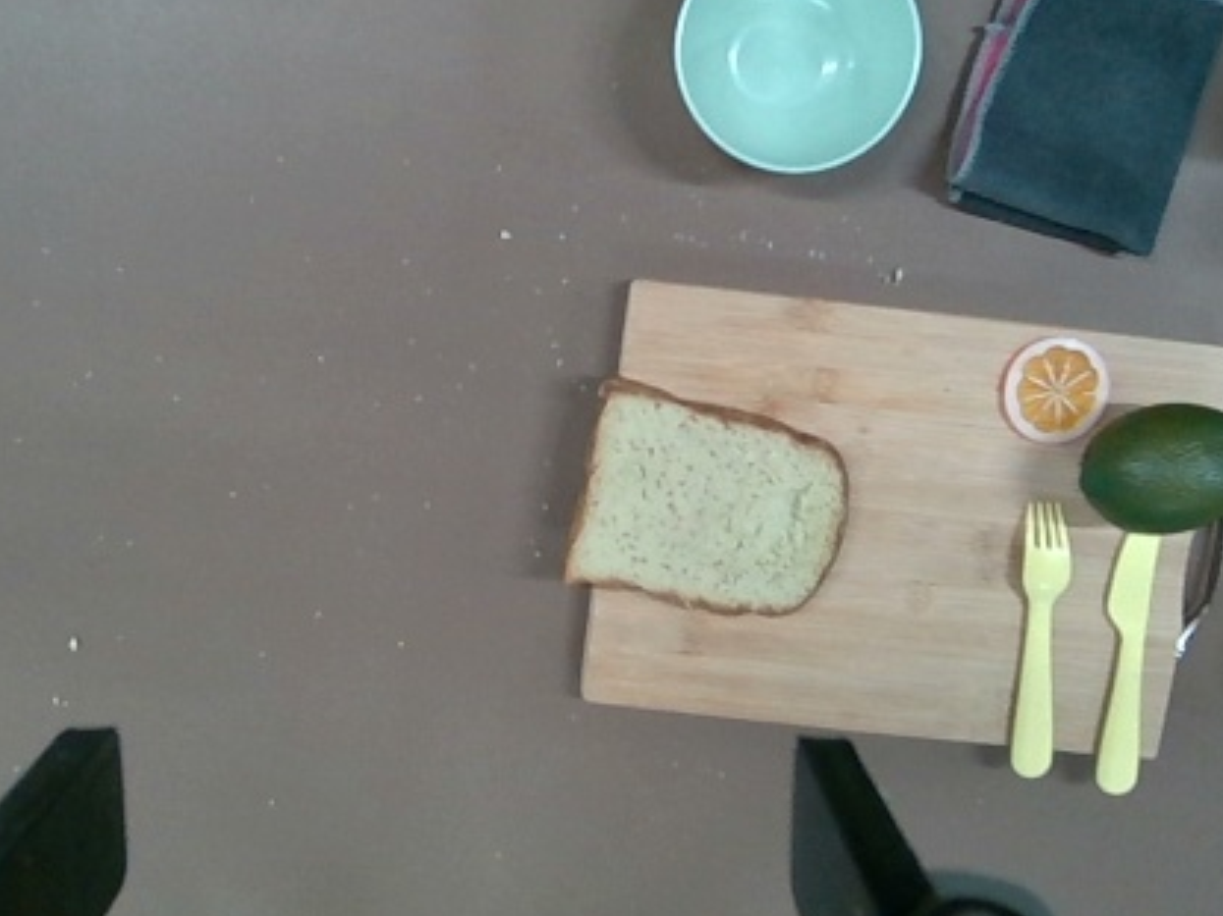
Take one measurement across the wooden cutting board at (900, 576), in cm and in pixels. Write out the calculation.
Real size ≈ 23.7 cm
Opposite edges: (882, 733), (931, 314)
Size in the image = sqrt((931 - 882)^2 + (733 - 314)^2) = 422 px
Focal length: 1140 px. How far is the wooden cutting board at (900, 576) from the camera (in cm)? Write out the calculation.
Distance = focal length * real size / size in the image = 1140 * 23.7 / 422 = 64.0 cm
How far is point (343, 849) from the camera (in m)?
0.666
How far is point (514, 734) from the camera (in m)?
0.656
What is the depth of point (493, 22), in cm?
60.3
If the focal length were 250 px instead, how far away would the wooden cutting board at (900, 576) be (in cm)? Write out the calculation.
Distance = focal length * real size / size in the image = 250 * 23.7 / 422 = 14.0 cm
